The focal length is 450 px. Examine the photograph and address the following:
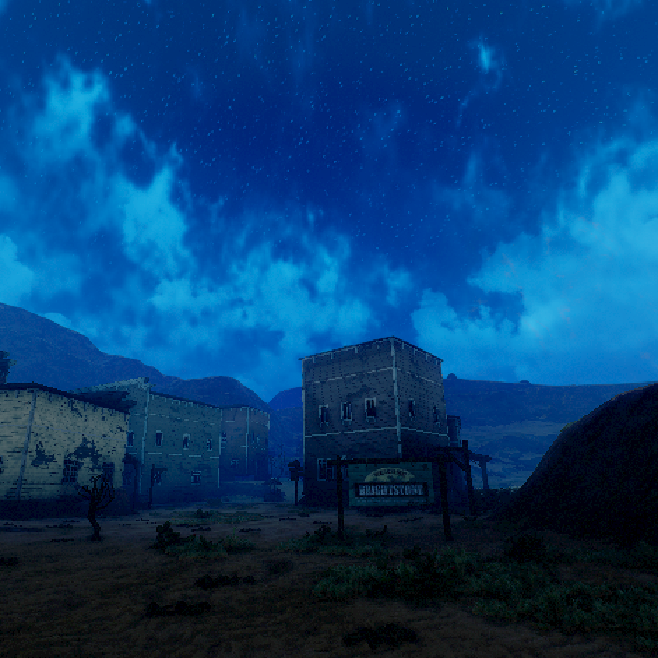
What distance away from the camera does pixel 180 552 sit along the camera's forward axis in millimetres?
9894

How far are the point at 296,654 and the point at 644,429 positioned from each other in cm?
1050

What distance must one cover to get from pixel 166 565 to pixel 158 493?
40.9 meters

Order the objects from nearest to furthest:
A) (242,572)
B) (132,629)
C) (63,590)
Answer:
(132,629) → (63,590) → (242,572)

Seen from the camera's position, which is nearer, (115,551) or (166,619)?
(166,619)

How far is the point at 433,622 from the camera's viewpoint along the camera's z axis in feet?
16.0

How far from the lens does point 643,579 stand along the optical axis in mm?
6499

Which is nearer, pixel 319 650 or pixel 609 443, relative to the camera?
pixel 319 650

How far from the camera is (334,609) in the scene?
5.40 metres

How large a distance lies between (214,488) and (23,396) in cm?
3212

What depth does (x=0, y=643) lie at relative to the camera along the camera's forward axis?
4.17 metres

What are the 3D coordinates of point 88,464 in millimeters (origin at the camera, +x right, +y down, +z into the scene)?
(-16156, 9185, 28744)

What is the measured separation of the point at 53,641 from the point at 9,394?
25911 millimetres

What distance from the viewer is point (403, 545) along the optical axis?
11201 millimetres

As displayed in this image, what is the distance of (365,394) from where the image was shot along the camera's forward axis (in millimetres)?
31184

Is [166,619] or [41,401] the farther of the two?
[41,401]

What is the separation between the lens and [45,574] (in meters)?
7.59

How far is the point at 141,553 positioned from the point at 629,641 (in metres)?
9.61

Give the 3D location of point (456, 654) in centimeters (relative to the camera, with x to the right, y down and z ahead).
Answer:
(113, 293, 396)

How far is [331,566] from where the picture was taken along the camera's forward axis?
27.1 feet

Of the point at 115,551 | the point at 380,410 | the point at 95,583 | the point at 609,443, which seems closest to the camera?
the point at 95,583

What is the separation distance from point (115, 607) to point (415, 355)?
29460mm

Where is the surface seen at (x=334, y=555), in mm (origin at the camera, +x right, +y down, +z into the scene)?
(101, 5029, 9687)
